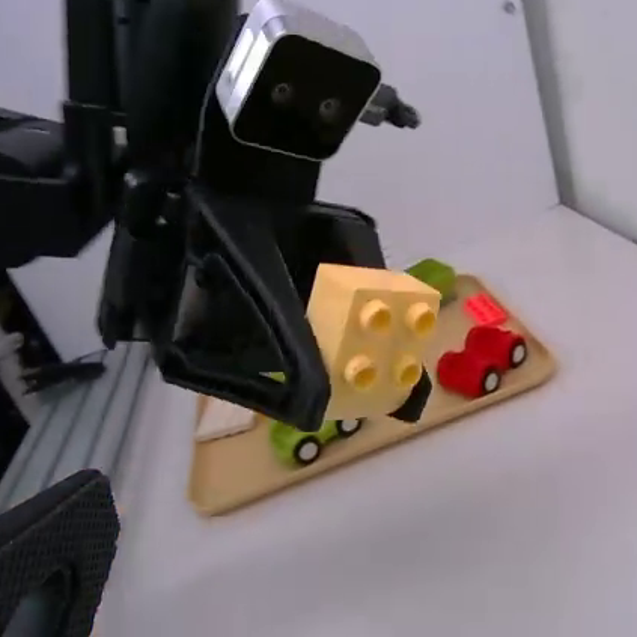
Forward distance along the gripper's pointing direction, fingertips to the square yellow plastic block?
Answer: 0.069 meters
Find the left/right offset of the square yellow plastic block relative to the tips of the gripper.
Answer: left 0.007 meters
